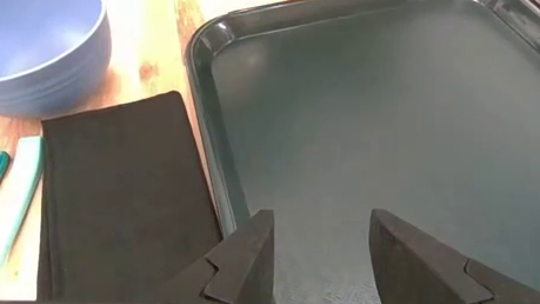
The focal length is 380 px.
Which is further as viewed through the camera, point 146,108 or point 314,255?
point 146,108

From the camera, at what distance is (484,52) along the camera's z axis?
0.379 meters

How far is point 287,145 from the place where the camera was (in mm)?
322

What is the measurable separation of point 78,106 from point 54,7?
0.102 metres

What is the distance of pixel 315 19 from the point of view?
42.1 centimetres

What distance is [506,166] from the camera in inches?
11.79

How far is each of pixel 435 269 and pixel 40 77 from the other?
0.313 metres

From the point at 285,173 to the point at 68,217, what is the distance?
16.5cm

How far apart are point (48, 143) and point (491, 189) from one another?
362 mm

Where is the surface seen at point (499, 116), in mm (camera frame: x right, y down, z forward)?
(204, -32, 331)

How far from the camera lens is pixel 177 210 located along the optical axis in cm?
28.6

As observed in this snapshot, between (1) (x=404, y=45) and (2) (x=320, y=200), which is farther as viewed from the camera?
(1) (x=404, y=45)

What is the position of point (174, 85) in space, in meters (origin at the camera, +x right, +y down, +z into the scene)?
(-0.091, -0.064, 0.374)

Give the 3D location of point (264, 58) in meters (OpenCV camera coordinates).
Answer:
(-0.005, -0.094, 0.390)

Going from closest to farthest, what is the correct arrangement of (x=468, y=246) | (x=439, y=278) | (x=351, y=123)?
(x=439, y=278)
(x=468, y=246)
(x=351, y=123)

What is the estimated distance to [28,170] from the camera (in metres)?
0.310

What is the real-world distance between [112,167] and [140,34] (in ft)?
0.605

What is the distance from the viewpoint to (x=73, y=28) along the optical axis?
15.09 inches

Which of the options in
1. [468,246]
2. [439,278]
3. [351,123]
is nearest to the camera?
[439,278]

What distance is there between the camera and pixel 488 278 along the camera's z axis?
64 mm

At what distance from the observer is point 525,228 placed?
0.878ft

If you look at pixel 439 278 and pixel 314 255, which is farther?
pixel 314 255

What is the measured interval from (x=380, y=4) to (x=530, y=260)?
303 mm
